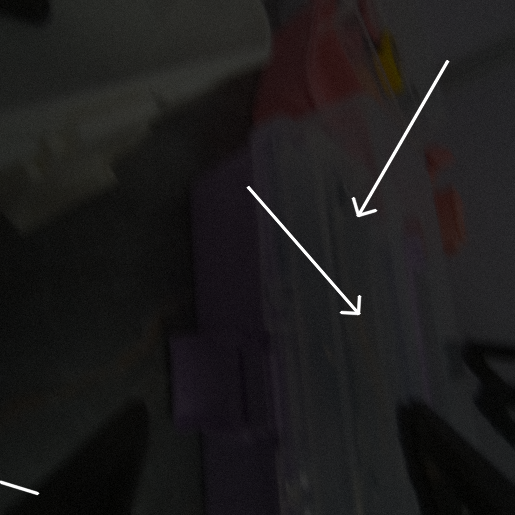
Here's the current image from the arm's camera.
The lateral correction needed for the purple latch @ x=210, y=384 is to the left.
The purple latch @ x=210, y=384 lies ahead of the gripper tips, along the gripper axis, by 48 mm.
